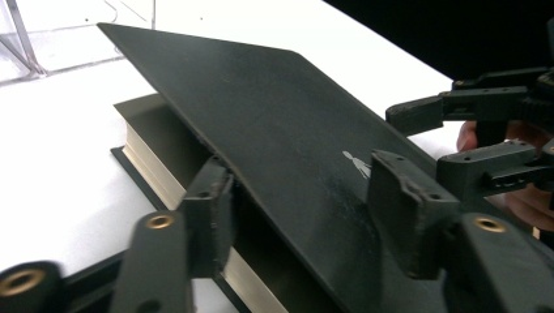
**What's the as-the-crow-flies distance from the page block at 153,170 to point 196,227? Reply in plain English.**
Close to 7.3 cm.

**How much is the distance from point 211,34 to point 301,16? Reply in plain English.**
About 16.3 cm.

**Give me the depth of the page block at 153,170. Reply in plain English.**
That's 12.8 cm.

**Which is the closer of the two, point 301,16 or point 196,227? Reply in plain English.**
Point 196,227, by the look of it.

**What depth would a depth sensor at the camera report for point 197,118? Reply in plain English.**
It's 9.2 cm away.

**Can you tell how far point 327,37 is from the camera? Reply in plain English.**
The depth is 36.1 cm.

